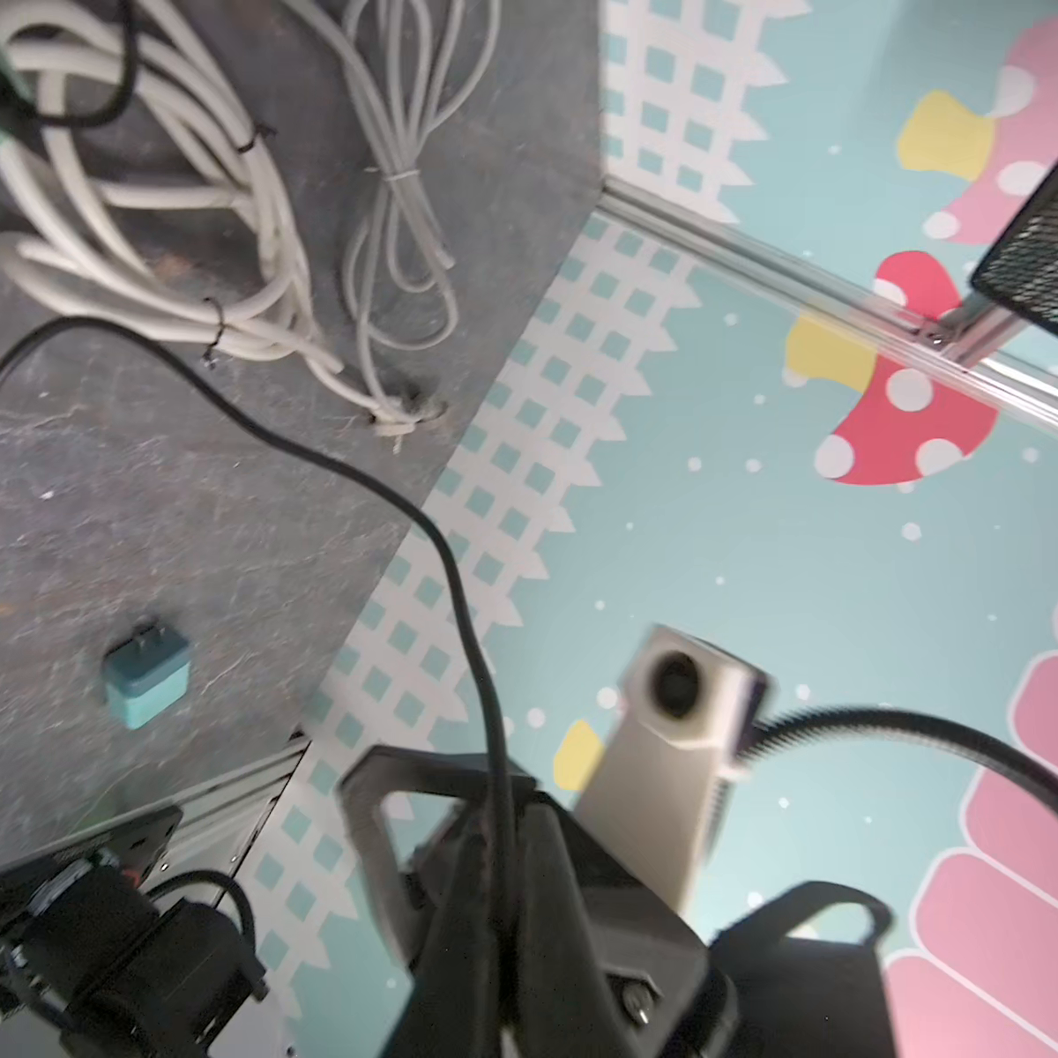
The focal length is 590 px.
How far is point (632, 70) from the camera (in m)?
0.59
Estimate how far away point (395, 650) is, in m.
0.72
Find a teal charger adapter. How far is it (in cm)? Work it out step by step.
Pixel: (146, 666)
Endpoints: (123, 643), (171, 704)
Apparent size = √((171 − 123)² + (704 − 643)²) = 78 px
Real size ≈ 4.7 cm
Distance = focal length × real size ÷ apparent size = 590 × 4.7 ÷ 78 = 35.6 cm
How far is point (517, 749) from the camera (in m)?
0.67
